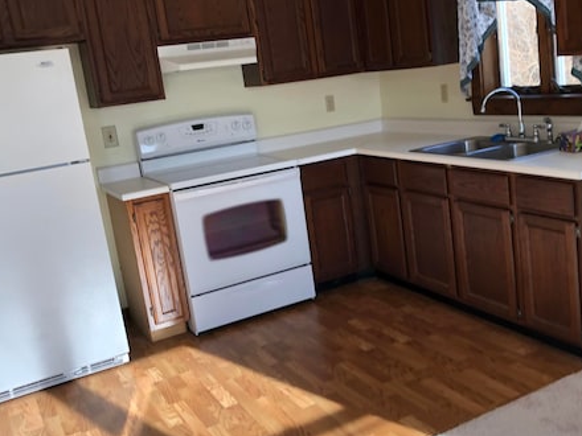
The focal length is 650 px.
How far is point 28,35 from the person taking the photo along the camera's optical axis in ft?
11.6

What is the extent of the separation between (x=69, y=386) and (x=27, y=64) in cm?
165

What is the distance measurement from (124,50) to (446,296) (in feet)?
7.62

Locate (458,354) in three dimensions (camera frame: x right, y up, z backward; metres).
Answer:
(0.82, -0.67, -3.17)

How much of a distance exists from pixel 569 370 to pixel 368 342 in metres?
1.01

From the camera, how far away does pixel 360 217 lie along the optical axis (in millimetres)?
4290

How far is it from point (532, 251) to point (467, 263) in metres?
0.49

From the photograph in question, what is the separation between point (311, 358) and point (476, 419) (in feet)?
3.27

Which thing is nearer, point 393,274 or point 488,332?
point 488,332

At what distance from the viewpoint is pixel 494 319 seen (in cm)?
344

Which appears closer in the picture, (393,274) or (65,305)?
(65,305)

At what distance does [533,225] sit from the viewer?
300 centimetres

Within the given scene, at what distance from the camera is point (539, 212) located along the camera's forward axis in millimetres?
2948

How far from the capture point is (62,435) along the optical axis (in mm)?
3001

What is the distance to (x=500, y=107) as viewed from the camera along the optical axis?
147 inches

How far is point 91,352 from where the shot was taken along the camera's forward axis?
3563 mm

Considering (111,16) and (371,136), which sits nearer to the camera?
(111,16)

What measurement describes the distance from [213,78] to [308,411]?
2.31m

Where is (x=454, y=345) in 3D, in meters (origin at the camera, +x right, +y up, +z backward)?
(0.82, -0.64, -3.28)

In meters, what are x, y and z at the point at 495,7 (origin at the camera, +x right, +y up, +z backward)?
(1.14, 1.18, -3.54)

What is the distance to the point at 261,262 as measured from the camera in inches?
156
